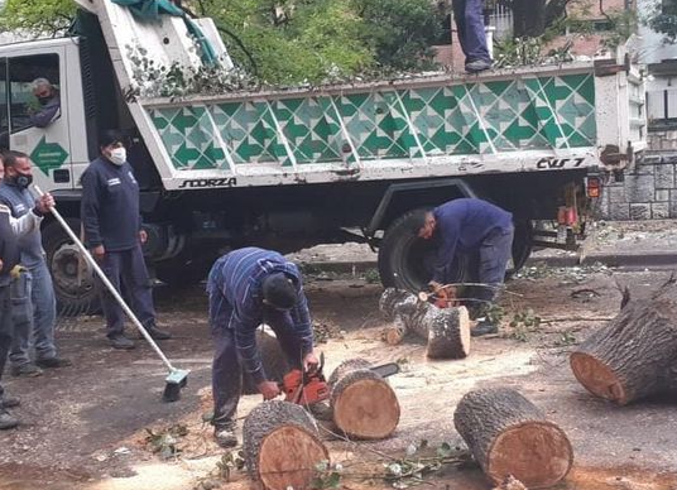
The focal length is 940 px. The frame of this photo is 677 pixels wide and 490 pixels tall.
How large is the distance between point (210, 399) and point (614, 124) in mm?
4034

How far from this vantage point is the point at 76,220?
950 centimetres

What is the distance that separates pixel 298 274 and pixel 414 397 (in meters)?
1.47

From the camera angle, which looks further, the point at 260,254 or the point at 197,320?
the point at 197,320

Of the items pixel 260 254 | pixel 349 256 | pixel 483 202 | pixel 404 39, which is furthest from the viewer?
pixel 404 39

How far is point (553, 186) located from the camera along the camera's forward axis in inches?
331

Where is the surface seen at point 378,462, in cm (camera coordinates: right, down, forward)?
(21, 115, 492)

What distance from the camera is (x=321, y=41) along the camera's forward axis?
14428 millimetres

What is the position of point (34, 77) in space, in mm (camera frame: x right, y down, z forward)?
(-3065, -1689, 9508)

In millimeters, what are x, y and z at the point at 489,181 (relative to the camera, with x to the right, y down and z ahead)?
(1366, -577, 8439)

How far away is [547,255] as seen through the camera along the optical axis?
1170cm

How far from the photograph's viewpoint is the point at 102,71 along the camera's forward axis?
9.28 meters

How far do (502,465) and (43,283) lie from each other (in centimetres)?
452

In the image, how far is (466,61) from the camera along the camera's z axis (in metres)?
8.25

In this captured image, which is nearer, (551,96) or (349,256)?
(551,96)

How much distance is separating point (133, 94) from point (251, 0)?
17.1ft

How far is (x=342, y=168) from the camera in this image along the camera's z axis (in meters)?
8.54

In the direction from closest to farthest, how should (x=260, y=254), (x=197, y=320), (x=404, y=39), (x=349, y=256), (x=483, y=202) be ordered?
(x=260, y=254)
(x=483, y=202)
(x=197, y=320)
(x=349, y=256)
(x=404, y=39)

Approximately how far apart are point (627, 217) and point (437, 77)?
268 inches

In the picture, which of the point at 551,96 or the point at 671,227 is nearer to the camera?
the point at 551,96

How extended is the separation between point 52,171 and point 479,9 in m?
4.49

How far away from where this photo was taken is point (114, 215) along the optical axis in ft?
26.5

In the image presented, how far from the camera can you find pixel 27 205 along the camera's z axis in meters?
7.55
